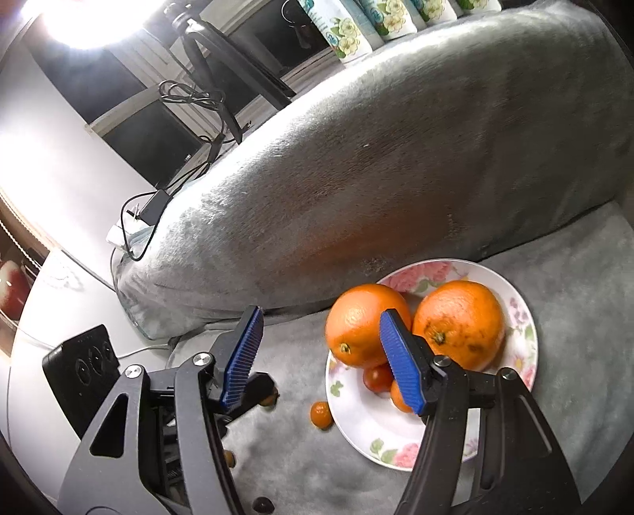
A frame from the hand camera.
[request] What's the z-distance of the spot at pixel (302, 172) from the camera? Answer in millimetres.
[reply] Maybe 153 mm.
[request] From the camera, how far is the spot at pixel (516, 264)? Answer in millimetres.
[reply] Looks like 172 mm.
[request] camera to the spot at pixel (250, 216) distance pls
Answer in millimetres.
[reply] The camera is 181 mm from the spot at pixel (250, 216).
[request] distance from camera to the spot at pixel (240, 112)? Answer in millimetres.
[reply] The spot at pixel (240, 112) sits about 862 mm away.
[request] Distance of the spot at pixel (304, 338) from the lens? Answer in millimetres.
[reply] It's 283 mm away.
